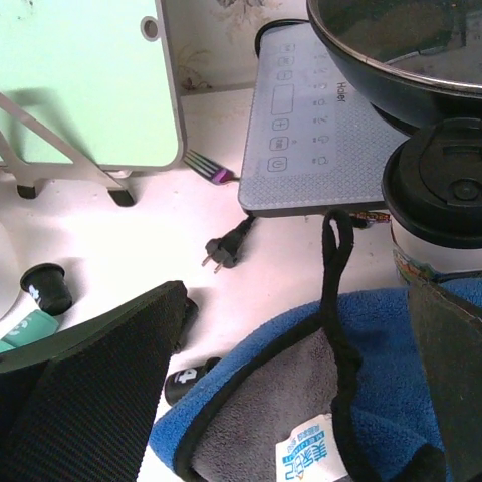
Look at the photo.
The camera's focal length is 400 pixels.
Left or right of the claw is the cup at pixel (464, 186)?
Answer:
right
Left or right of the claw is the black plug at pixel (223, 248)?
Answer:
left
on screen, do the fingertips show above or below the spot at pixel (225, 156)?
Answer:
below
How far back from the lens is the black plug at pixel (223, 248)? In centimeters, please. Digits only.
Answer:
33.8
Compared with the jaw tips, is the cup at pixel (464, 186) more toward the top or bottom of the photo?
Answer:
top
